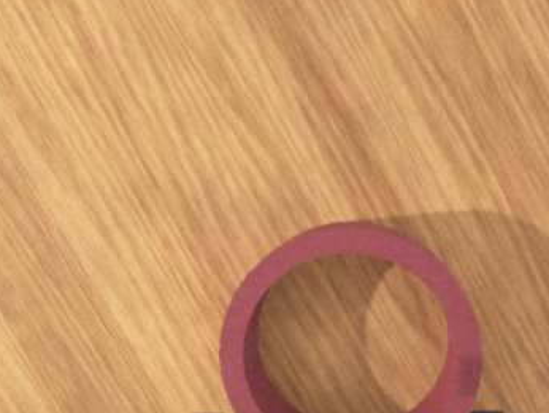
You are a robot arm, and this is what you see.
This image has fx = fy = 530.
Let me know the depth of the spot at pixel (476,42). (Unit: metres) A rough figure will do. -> The depth is 0.19 meters.
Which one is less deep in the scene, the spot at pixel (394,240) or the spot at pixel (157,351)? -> the spot at pixel (394,240)
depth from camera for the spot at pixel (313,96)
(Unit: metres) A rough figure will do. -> Estimated at 0.20 meters.
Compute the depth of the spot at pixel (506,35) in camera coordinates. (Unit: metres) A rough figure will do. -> I'd say 0.19 meters.
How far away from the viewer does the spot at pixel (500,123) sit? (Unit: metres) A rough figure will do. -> The spot at pixel (500,123) sits about 0.19 meters away.
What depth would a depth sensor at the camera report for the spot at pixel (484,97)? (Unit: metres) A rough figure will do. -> Looks like 0.19 meters.
